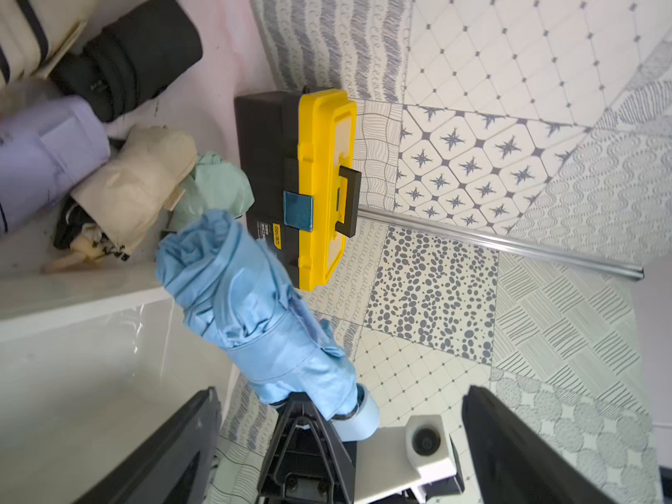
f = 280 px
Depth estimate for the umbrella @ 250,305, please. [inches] Looks like 5.5 in.
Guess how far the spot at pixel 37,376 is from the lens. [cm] The spot at pixel 37,376 sits about 29.9 cm away.
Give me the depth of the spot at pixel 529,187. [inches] It's about 25.5 in away.
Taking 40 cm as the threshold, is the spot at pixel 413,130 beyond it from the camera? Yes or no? Yes
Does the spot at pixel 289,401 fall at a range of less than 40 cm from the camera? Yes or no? Yes
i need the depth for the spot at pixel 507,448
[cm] 7.6 cm, roughly.
